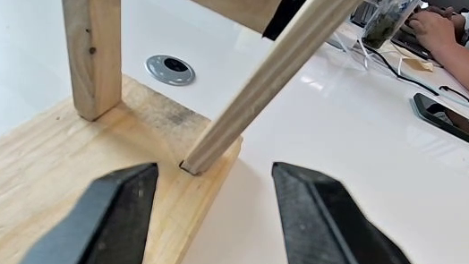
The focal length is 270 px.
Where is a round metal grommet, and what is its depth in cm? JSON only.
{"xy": [170, 70], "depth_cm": 31.8}
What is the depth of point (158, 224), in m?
0.162
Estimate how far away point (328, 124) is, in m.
0.354
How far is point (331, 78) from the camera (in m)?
0.464
